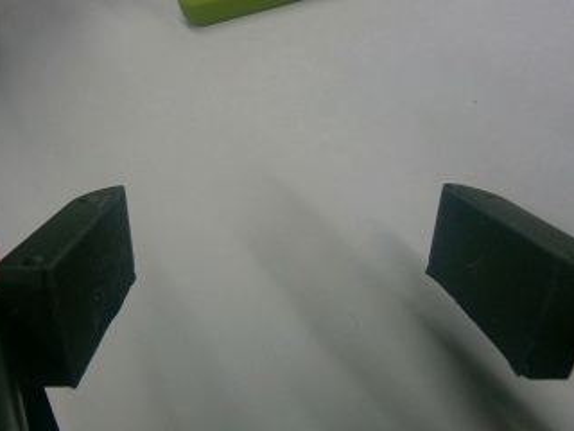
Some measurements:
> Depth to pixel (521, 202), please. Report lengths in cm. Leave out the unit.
12.4
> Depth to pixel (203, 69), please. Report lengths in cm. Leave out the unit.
19.3
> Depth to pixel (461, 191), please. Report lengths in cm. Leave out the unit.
9.4
